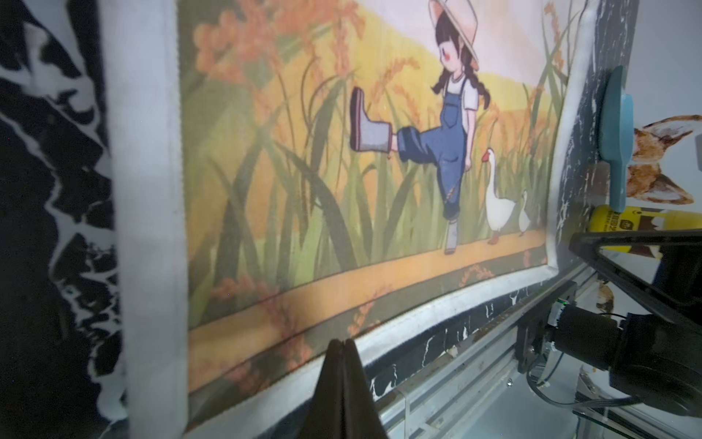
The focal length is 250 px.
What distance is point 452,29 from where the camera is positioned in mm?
131

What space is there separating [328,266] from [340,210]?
0.03m

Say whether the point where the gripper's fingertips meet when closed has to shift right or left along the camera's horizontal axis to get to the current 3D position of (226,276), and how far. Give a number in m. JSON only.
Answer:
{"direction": "left", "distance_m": 0.046}

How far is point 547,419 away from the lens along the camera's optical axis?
0.43 metres

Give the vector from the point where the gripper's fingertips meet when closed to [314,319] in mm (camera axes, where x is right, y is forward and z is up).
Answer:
(-14, 25, 2)

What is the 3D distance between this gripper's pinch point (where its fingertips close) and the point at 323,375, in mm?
23

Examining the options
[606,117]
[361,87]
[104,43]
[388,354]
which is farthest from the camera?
[606,117]

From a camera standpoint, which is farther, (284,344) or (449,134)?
(449,134)

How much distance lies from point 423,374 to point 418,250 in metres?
0.12

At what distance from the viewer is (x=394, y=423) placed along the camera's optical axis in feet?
0.61

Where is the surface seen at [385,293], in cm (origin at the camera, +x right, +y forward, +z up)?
(2.4, 14.0, -4.3)

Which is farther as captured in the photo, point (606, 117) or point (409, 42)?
point (606, 117)

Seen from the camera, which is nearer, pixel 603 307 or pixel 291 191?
pixel 291 191

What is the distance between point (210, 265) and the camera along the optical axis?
0.308 ft

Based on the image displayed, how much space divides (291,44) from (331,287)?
9.9cm

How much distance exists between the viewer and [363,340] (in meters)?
0.14

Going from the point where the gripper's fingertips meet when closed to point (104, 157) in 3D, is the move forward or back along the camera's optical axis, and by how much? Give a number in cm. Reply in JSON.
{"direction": "back", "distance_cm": 1.7}

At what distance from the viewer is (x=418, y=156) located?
13.3 centimetres

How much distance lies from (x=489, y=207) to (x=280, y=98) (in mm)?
164

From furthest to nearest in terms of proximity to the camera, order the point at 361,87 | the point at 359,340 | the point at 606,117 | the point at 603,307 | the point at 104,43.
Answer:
the point at 603,307
the point at 606,117
the point at 359,340
the point at 361,87
the point at 104,43

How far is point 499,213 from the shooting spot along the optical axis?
19.2 centimetres

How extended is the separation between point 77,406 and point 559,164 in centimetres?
37.0

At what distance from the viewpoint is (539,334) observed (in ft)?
1.06

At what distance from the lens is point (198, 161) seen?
0.275 ft

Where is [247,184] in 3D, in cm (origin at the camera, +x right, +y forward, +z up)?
(-3.6, 9.3, 1.0)

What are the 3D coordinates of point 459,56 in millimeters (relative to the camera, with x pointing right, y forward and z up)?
(65, 137, 83)

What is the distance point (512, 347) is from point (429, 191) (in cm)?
28.4
